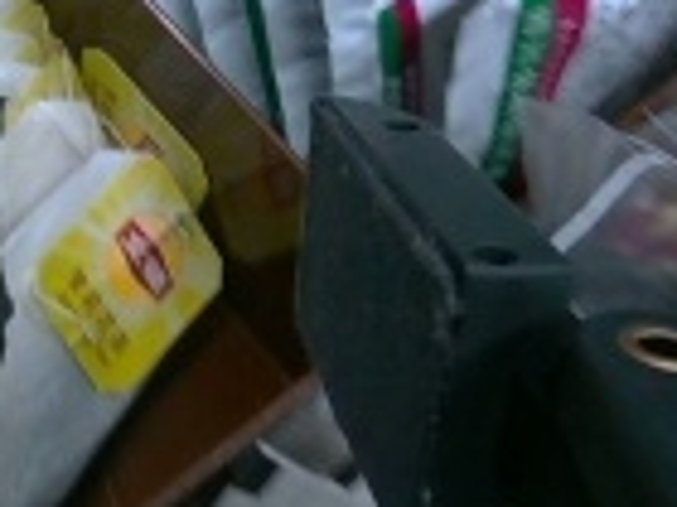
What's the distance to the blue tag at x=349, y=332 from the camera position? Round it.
not visible
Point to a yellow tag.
x=108, y=272
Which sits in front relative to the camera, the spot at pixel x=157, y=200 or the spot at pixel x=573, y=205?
the spot at pixel x=573, y=205
